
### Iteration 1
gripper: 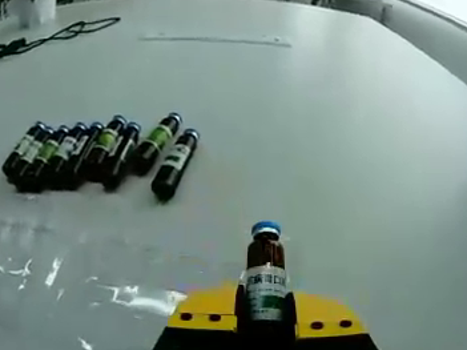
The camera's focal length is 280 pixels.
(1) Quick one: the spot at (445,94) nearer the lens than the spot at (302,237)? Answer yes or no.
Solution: No.
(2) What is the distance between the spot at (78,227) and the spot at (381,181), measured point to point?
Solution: 0.245 meters.
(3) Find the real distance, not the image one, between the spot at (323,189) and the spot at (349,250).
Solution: 0.058 meters.

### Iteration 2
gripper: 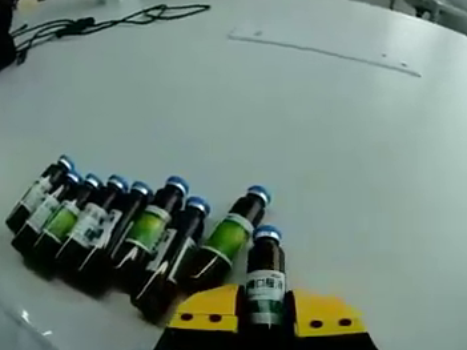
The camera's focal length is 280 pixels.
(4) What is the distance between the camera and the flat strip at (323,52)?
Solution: 0.359 meters.
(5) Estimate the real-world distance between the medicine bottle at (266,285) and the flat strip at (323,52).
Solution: 0.352 meters.
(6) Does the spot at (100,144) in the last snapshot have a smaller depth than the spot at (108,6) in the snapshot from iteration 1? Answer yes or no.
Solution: Yes.

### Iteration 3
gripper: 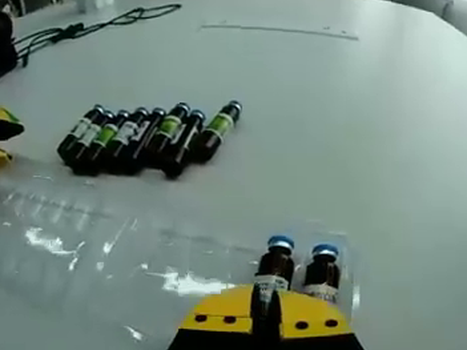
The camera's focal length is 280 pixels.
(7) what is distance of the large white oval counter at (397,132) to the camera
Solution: 0.240 meters.
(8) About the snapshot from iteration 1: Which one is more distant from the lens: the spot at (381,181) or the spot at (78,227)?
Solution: The spot at (381,181).

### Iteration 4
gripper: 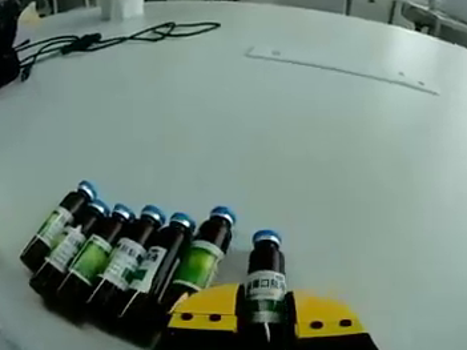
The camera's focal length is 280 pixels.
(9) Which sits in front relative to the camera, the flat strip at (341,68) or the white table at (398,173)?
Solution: The white table.
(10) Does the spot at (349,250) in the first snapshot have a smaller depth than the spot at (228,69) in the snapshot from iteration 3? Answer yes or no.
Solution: Yes.
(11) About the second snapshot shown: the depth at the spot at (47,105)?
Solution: 0.264 meters.
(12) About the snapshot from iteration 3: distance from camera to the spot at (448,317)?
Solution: 0.115 meters.
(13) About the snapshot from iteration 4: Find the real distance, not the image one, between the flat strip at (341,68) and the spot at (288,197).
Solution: 0.269 meters.
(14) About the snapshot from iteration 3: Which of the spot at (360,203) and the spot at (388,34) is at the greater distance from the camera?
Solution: The spot at (388,34).
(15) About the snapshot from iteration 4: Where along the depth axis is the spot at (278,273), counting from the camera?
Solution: 0.112 meters.
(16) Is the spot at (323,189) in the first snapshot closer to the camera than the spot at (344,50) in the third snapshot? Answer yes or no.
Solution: Yes.
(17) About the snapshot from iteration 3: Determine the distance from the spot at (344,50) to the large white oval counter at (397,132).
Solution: 0.221 meters.
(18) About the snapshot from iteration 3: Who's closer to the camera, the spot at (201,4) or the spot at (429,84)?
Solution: The spot at (429,84).
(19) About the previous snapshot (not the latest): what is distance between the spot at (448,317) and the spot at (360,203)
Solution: 0.103 meters.
